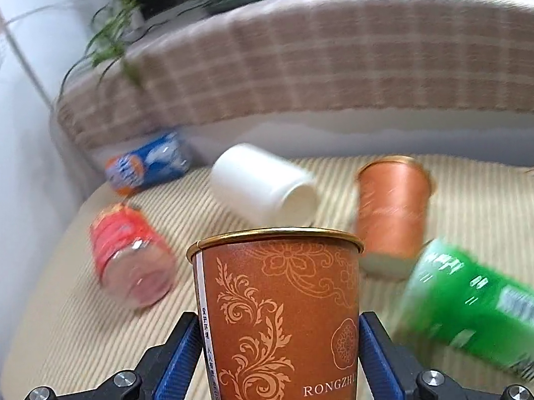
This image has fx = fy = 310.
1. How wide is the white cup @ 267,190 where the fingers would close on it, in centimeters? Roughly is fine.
Approx. 7 cm
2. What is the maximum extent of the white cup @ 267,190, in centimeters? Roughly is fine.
Approx. 11 cm
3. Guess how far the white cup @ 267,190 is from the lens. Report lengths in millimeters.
Approx. 264 mm
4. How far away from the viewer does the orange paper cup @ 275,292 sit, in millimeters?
Approx. 86 mm
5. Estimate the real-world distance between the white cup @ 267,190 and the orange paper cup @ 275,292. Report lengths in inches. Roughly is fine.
Approx. 7 in
